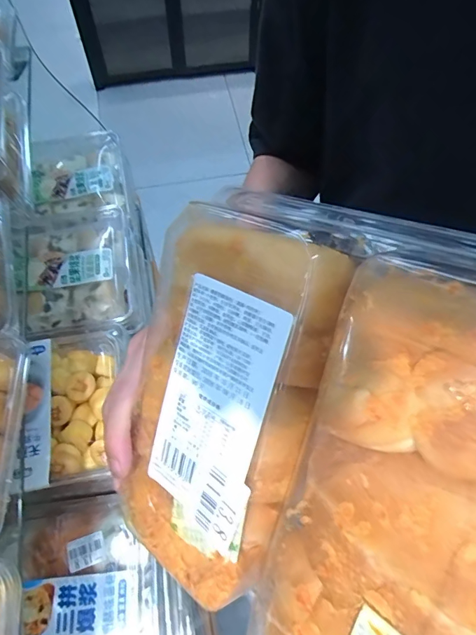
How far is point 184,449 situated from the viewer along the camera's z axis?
204 millimetres

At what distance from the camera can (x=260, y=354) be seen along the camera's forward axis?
175 millimetres

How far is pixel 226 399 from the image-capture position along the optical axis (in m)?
0.19

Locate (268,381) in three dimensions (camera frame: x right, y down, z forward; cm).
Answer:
(1.2, 2.6, 17.1)

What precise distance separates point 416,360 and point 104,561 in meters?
0.45

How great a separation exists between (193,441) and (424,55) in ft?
0.67

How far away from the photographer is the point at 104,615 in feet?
1.42

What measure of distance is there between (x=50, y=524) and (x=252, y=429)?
1.350ft

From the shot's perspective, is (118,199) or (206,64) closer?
(118,199)

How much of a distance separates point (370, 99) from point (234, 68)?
2.05 meters

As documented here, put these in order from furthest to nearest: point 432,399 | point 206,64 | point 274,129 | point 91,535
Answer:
point 206,64 → point 91,535 → point 274,129 → point 432,399

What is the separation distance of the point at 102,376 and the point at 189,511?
0.34m

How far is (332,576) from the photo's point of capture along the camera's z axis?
0.16 metres

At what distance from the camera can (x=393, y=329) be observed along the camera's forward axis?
148 millimetres

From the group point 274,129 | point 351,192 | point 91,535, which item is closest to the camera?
point 351,192

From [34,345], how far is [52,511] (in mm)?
190

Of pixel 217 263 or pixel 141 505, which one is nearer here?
pixel 217 263

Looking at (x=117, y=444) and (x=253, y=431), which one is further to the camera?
(x=117, y=444)

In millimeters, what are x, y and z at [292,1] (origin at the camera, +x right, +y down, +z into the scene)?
(32, -186, 251)

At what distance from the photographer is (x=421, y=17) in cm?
18.4

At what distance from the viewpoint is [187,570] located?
0.685 ft

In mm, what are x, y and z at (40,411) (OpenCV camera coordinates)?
(-217, 103, 465)

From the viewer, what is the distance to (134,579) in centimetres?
45.2
